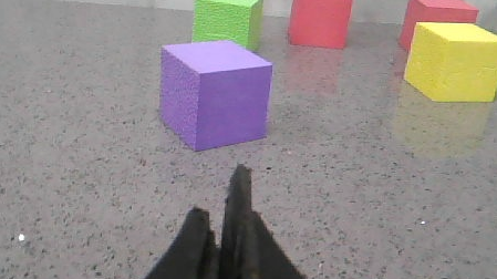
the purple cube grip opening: 81 mm
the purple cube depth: 364 mm
